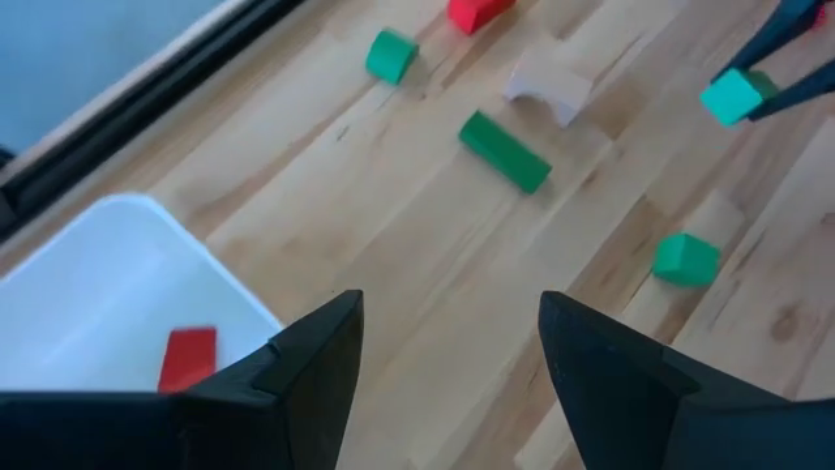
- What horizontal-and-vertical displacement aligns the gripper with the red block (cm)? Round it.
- Left: 16 centimeters; down: 11 centimeters
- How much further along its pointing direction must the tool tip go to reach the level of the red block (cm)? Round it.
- 14 centimeters
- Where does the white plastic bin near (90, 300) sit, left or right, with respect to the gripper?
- Left
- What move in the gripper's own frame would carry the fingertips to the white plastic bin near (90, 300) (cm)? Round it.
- Left: 23 centimeters; down: 8 centimeters; forward: 15 centimeters
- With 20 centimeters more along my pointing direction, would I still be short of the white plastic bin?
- No
